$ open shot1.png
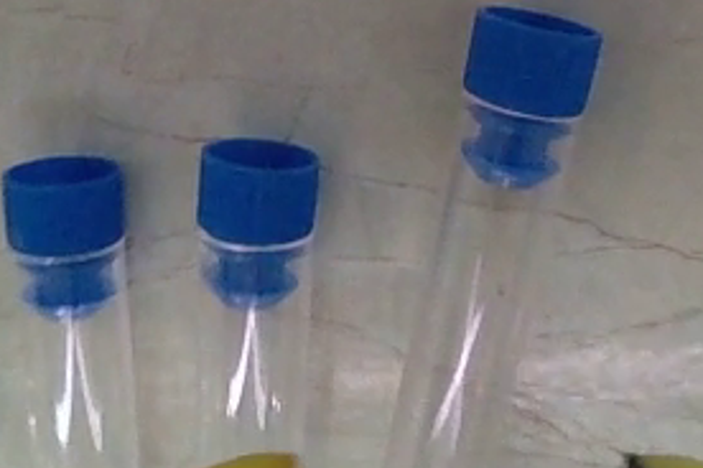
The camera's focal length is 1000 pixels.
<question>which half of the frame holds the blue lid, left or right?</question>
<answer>right</answer>
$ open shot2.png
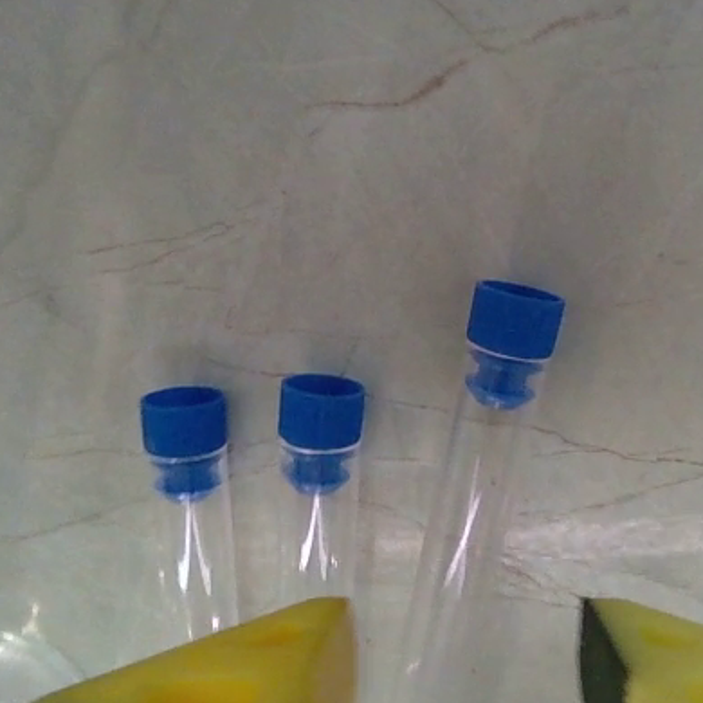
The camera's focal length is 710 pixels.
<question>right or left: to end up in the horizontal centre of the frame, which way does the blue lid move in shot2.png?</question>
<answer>left</answer>
